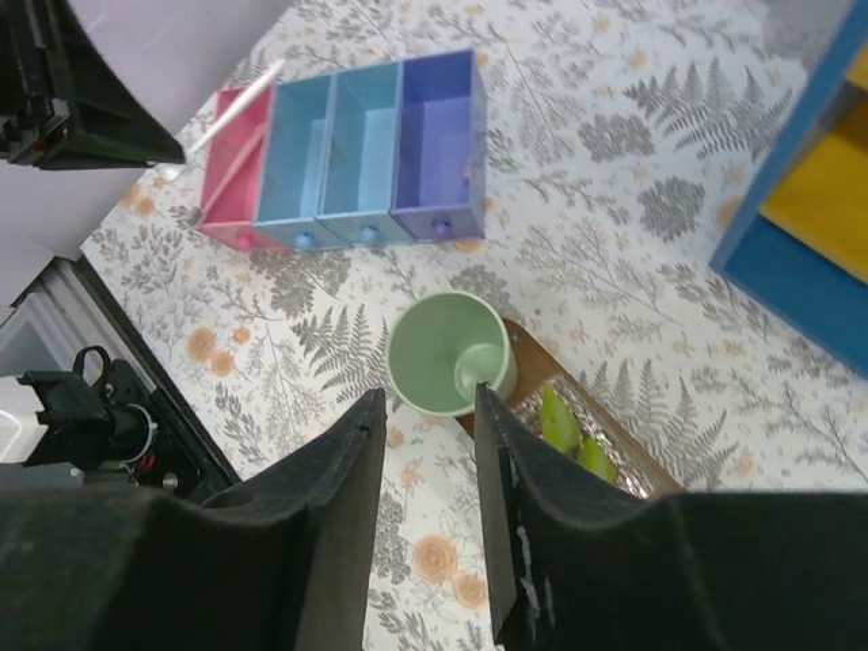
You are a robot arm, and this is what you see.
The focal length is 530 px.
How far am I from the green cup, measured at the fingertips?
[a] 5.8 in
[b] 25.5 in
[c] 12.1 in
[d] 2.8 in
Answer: [c] 12.1 in
